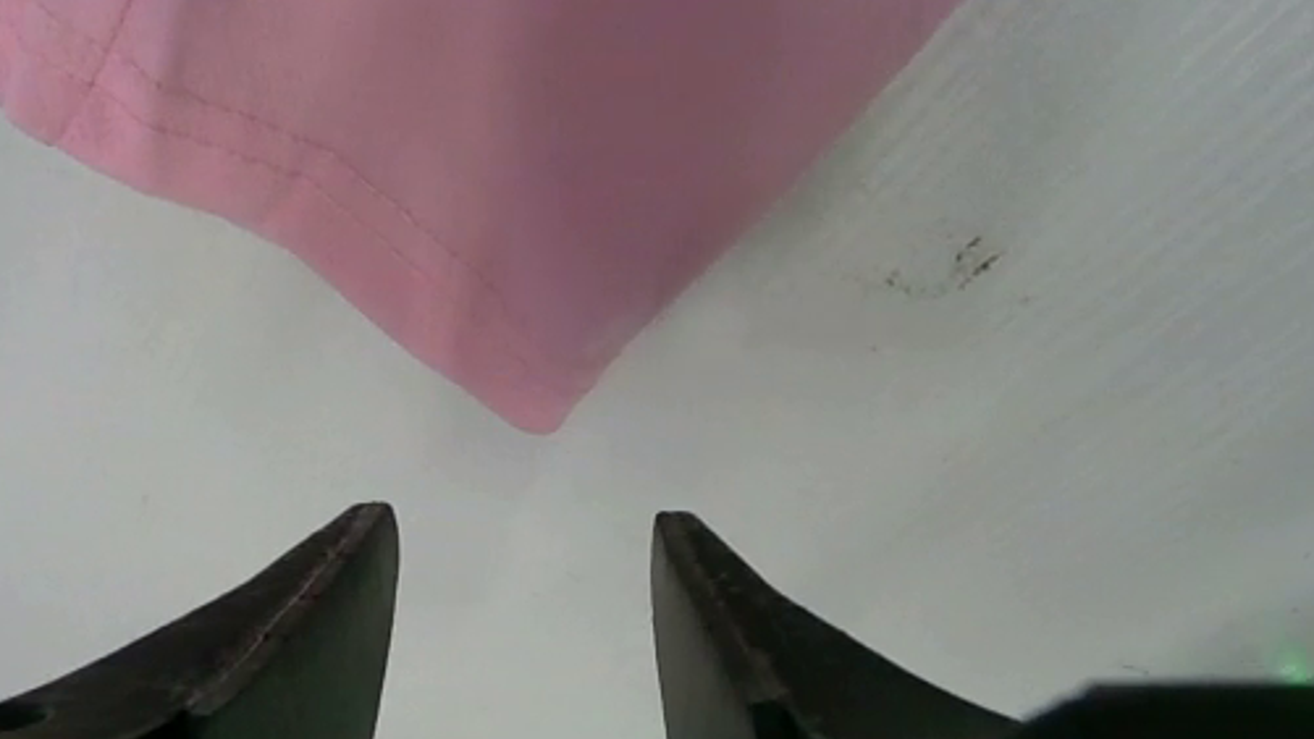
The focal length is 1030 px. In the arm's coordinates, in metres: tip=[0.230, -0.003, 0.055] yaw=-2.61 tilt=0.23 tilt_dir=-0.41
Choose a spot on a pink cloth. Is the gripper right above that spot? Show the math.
Pink cloth: pixel (494, 35)
Where the gripper would land: (563, 356)
Gap right in the image ≈ -0.010 m
Gap up in the image ≈ 0.058 m
Image right, in the arm's axes = (cos(yaw), sin(yaw)) = (cos(-2.61), sin(-2.61)) = (-0.862, -0.507)
Image up, in the arm's axes = (-sin(yaw), cos(yaw)) = (0.507, -0.862)
Move = gap right × image right + gap up × image up = -0.010 × (-0.862, -0.507) + 0.058 × (0.507, -0.862) = (0.038, -0.045) m
New position = tip + move = (0.230, -0.003) + (0.038, -0.045) = (0.268, -0.048) m
Distance to move = √(0.038² + (-0.045)²) = 0.059 m
Lined up (within 0.02 m)? 0.059 ≥ 0.02, so no
